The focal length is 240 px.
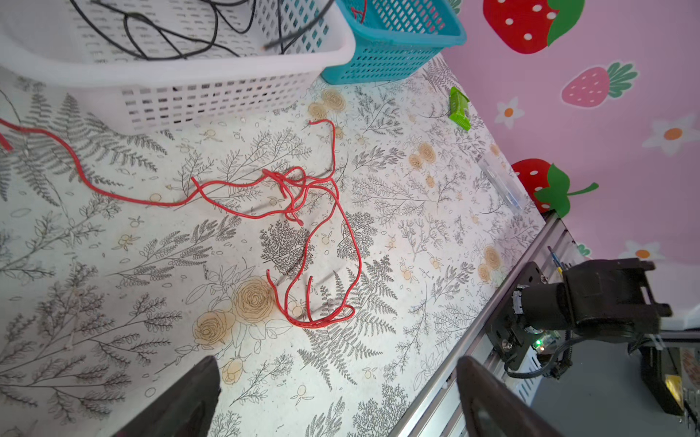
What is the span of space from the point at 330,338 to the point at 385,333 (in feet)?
0.223

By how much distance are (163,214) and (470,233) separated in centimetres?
41.4

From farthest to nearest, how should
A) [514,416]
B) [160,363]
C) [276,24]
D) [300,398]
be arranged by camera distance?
[276,24]
[300,398]
[160,363]
[514,416]

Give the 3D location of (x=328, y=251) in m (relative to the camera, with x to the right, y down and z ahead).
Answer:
(-0.015, 0.027, 0.282)

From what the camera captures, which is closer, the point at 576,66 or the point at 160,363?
the point at 160,363

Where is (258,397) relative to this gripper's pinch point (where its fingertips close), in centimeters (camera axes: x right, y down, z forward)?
(-7.1, 8.7, 11.6)

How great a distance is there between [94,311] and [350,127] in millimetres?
328

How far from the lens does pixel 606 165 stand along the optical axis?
0.468 metres

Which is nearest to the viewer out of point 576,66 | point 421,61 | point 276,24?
point 276,24

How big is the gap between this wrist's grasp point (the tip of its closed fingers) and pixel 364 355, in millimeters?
186

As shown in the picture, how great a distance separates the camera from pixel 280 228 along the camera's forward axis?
266 millimetres

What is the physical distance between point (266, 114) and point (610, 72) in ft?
1.907

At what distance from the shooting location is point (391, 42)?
0.289m

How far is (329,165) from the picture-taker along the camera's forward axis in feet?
1.051

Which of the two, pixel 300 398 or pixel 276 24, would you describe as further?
pixel 276 24

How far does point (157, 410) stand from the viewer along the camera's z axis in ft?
0.223

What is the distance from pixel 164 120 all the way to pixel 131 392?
20.8 cm

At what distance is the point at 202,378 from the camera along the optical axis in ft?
0.269

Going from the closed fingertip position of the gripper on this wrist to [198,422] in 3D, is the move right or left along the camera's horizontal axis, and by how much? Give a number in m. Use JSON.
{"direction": "left", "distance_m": 0.047}

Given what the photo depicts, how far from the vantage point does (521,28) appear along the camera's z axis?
19.06 inches

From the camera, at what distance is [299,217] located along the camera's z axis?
279 mm

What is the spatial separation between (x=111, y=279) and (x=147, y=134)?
5.15 inches

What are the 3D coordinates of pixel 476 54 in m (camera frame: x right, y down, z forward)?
(0.305, -0.365, 0.555)

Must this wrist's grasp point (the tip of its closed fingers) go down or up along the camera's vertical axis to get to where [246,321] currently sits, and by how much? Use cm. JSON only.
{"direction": "down", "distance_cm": 3.0}

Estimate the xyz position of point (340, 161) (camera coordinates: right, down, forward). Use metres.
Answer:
(-0.002, -0.082, 0.330)

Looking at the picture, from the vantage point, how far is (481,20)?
20.64 inches

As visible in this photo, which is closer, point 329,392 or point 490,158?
point 329,392
